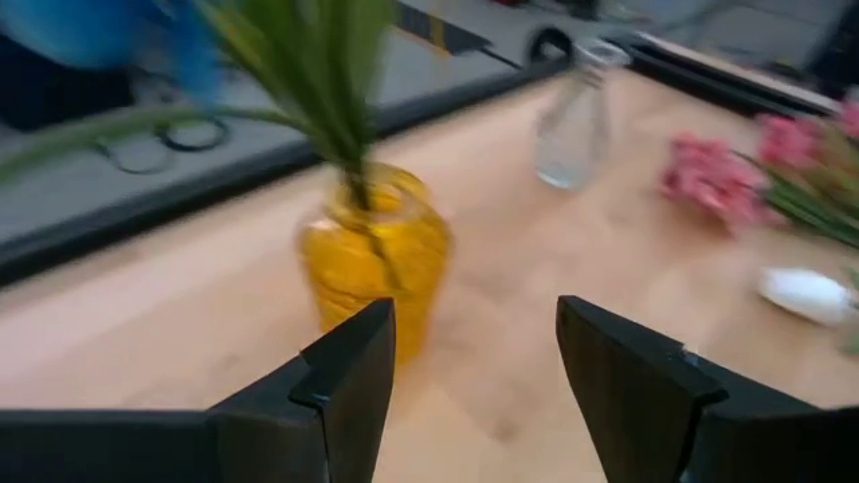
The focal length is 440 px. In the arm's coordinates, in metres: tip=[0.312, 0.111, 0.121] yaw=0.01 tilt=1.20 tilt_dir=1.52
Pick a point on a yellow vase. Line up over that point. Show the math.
Yellow vase: pixel (353, 277)
Spot straight below the gripper: below the image
Gap right in the image: about -0.036 m
Gap up in the image: about 0.060 m
Image right, in the arm's axes = (cos(yaw), sin(yaw)) = (cos(0.01), sin(0.01)) = (1.000, 0.010)
Image up, in the arm's axes = (-sin(yaw), cos(yaw)) = (-0.010, 1.000)
Move = gap right * image right + gap up * image up = -0.036 * (1.000, 0.010) + 0.060 * (-0.010, 1.000) = (-0.037, 0.060) m
New position = tip + move = (0.312, 0.111) + (-0.037, 0.060) = (0.275, 0.171) m
Distance to move = sqrt((-0.037)^2 + 0.060^2) = 0.070 m
Lined up before moving (within 0.02 m)? 0.070 >= 0.02, so no
